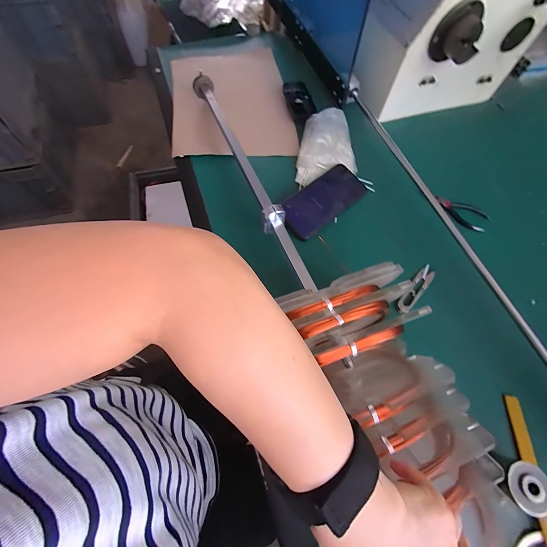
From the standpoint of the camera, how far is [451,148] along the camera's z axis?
82.5 cm

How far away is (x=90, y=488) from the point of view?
0.556ft

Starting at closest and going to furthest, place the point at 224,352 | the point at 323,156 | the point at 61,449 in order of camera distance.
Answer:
1. the point at 224,352
2. the point at 61,449
3. the point at 323,156

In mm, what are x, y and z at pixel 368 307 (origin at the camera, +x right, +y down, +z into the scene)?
(105, 37, 302)

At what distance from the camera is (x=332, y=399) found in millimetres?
166

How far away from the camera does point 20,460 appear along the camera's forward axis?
15.8 cm

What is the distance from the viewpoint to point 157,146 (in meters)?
1.79

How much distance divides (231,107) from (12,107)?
1433 mm

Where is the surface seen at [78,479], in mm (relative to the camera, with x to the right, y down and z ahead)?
(-120, 127, 169)

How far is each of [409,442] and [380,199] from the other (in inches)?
21.17

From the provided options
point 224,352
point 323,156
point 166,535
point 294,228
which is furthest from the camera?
point 323,156

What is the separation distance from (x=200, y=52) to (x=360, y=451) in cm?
90.5

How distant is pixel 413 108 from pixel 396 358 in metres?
0.56

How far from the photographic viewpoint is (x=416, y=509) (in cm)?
18.5

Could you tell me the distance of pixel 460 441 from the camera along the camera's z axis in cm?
28.1

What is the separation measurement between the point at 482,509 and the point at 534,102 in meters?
0.87

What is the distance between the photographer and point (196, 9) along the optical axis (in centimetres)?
192.8

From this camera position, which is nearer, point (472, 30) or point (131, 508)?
point (131, 508)

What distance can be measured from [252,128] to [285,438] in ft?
2.01

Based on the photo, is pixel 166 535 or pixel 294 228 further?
pixel 294 228

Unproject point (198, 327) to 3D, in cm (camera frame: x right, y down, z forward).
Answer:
(-3.9, 2.8, 14.3)

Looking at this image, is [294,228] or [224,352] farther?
[294,228]

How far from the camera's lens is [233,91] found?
63.1cm
